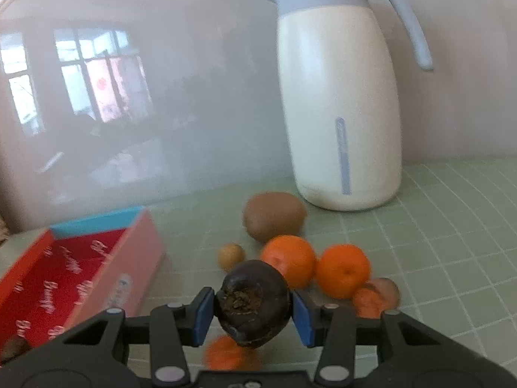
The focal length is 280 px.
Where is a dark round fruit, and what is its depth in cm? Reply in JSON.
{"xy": [253, 307], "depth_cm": 11.3}
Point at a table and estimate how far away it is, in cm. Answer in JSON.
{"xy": [465, 236], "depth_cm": 20.5}
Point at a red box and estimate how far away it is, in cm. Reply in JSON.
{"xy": [69, 273], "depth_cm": 29.3}
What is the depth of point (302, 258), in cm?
18.8
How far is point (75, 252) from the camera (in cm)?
30.9
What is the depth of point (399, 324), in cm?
7.8
